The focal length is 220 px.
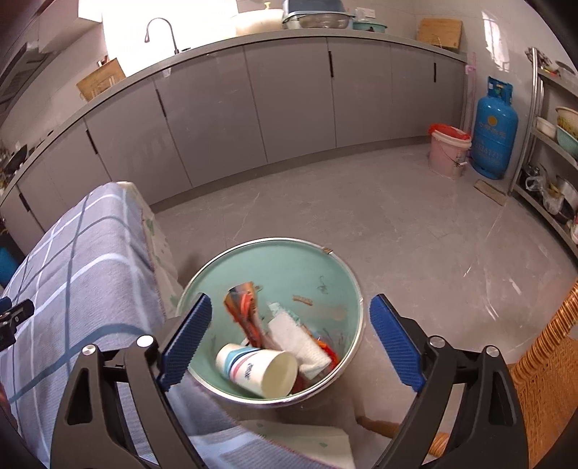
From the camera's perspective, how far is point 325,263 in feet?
0.939

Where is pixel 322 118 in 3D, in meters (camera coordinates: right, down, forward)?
(0.175, -0.623, 1.045)

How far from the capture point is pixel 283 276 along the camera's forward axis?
342 mm

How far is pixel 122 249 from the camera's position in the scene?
0.213 m

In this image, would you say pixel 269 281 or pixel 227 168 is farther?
pixel 227 168

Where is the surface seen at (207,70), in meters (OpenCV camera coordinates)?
(-0.359, -0.729, 0.728)

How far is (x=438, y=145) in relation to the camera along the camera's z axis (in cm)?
93.8

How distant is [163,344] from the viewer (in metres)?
0.066

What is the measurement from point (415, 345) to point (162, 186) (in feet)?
4.090

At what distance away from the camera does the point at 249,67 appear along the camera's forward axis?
0.776m

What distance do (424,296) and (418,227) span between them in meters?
0.320

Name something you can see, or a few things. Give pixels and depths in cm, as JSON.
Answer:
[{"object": "white tissue", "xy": [300, 341], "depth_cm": 29.0}, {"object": "orange wrapper", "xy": [244, 307], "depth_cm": 27.9}, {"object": "bin", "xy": [275, 267], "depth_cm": 33.1}, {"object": "paper cup", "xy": [258, 368], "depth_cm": 20.6}]

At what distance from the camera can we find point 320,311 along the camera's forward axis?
1.179 feet

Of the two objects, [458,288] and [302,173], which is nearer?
[458,288]

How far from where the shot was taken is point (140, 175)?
0.940 metres

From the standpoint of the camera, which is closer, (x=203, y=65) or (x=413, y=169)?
(x=203, y=65)

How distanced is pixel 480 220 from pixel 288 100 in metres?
1.094

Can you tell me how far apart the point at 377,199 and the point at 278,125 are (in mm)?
602
